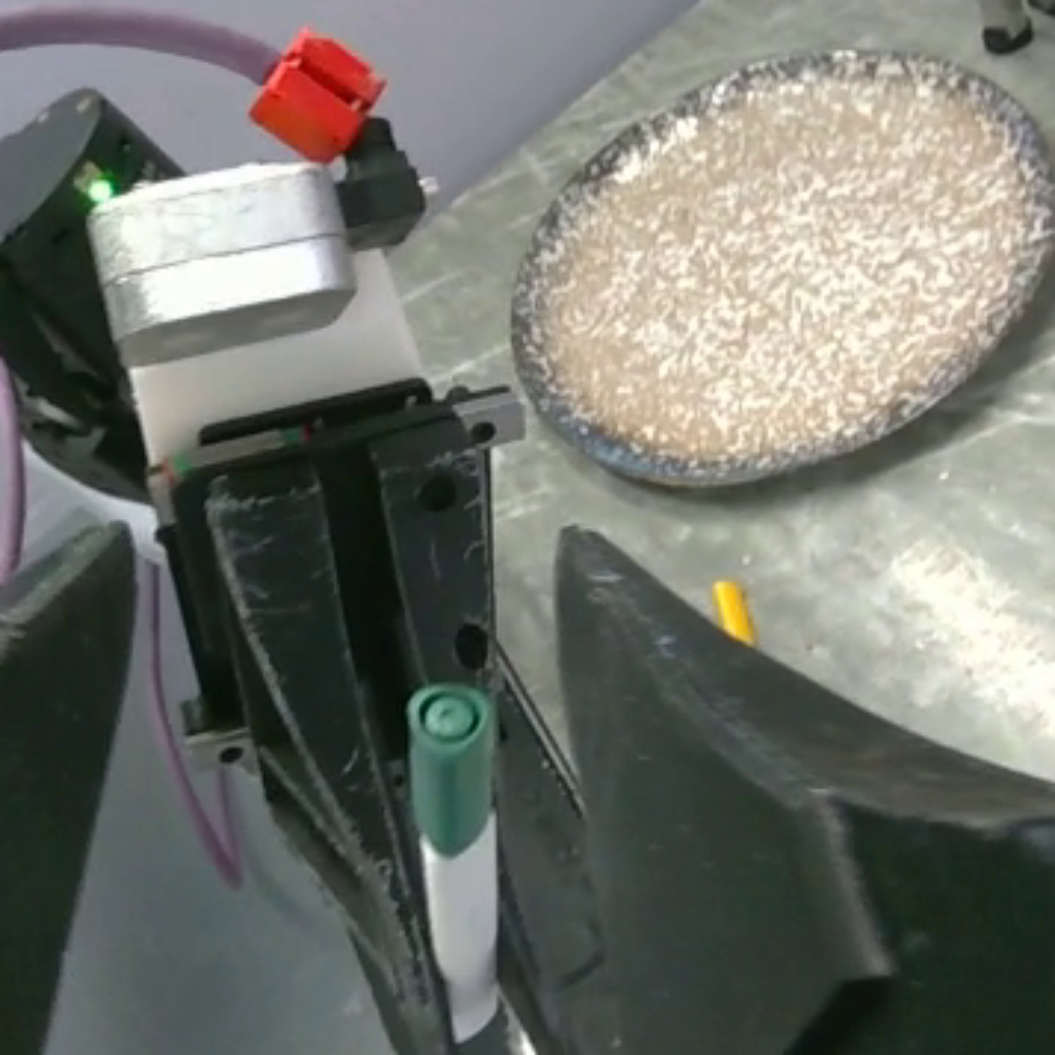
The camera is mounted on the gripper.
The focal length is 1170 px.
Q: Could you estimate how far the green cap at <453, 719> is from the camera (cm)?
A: 17.0cm.
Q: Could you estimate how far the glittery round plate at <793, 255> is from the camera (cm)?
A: 58.9cm.
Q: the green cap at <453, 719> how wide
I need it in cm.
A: 1.2cm.
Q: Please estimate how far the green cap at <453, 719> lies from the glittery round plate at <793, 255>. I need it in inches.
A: 18.9in.
